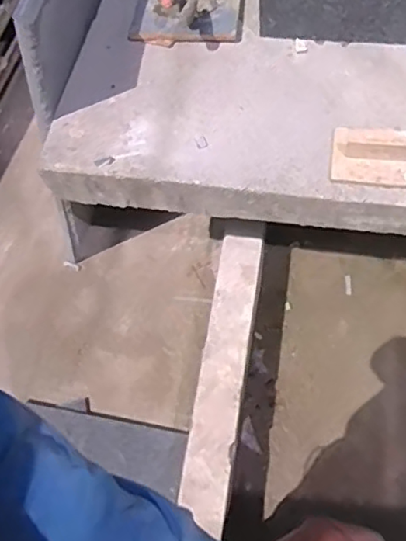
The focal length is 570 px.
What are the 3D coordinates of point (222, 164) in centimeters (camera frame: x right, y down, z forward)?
(4.0, -22.0, 115.6)

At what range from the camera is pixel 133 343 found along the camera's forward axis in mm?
1845

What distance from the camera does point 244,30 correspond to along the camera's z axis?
4.246 feet

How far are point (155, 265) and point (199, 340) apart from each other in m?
0.305

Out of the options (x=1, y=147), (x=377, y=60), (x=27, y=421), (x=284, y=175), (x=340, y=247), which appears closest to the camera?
(x=27, y=421)

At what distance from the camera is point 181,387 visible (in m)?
1.744

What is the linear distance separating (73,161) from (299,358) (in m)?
0.930

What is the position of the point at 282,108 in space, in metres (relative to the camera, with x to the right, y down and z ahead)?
(0.174, -0.354, 1.197)

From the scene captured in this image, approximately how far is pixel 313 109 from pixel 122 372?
3.313ft

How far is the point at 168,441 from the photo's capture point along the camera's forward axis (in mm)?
1661

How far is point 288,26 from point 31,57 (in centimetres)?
58.7

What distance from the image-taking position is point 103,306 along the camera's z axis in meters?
1.918

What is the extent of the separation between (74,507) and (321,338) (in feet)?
4.676

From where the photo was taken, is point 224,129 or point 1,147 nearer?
point 224,129

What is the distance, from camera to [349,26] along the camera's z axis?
122.0 cm

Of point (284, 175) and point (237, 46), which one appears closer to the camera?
point (284, 175)

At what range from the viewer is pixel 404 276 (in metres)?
1.833

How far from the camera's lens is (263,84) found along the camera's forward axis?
1.232 m

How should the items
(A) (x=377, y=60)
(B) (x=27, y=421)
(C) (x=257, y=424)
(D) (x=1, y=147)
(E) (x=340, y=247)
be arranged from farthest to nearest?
(D) (x=1, y=147)
(E) (x=340, y=247)
(C) (x=257, y=424)
(A) (x=377, y=60)
(B) (x=27, y=421)

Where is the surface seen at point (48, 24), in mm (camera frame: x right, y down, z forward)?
(-318, -504, 1108)

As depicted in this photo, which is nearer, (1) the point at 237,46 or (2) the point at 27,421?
(2) the point at 27,421

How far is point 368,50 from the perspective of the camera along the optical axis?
1256 millimetres

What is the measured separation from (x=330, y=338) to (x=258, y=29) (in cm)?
95.1
